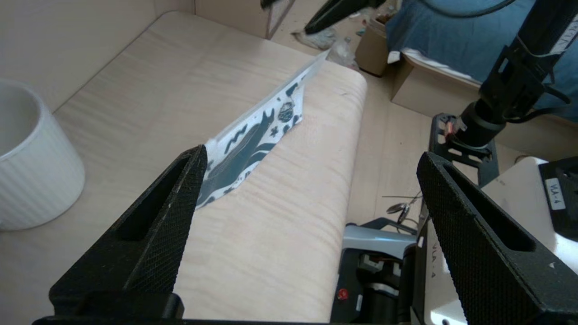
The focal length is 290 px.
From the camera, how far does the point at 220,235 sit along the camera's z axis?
0.29 metres

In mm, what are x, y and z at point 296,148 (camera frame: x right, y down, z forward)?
(9, -24, 375)

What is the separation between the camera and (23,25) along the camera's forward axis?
29.5 cm

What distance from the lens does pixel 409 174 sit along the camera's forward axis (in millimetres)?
1397

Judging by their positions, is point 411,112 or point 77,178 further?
point 411,112

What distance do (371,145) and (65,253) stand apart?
1.35 m

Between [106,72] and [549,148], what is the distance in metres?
1.99

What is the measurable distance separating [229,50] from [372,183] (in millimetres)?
1012

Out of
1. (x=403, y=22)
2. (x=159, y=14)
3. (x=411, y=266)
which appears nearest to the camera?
(x=159, y=14)

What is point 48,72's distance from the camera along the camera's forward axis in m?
0.34

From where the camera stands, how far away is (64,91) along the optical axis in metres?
0.36

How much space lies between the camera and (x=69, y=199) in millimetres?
271

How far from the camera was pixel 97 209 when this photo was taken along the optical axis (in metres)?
0.28

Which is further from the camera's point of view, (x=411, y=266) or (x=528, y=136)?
(x=528, y=136)

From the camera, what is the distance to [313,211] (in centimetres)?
33.0

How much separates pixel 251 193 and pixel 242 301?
0.11 m

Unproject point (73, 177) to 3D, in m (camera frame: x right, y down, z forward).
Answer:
(-0.201, 0.010, 0.271)

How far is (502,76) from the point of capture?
51.9 cm

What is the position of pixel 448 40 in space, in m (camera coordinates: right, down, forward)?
(0.690, -0.544, 1.252)

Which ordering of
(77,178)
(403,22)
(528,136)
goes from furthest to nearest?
(528,136) > (403,22) > (77,178)

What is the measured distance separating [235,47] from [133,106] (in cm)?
18.8

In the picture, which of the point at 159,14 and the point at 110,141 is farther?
the point at 159,14

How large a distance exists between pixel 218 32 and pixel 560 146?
1.83 meters
